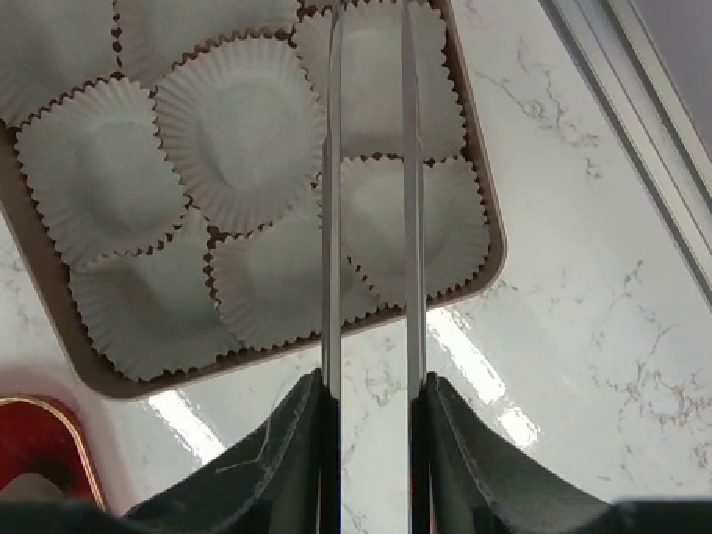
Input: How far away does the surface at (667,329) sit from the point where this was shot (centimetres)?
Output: 31.7 centimeters
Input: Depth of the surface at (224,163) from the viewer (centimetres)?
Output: 28.4 centimeters
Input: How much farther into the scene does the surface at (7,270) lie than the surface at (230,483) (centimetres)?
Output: 21.1 centimeters
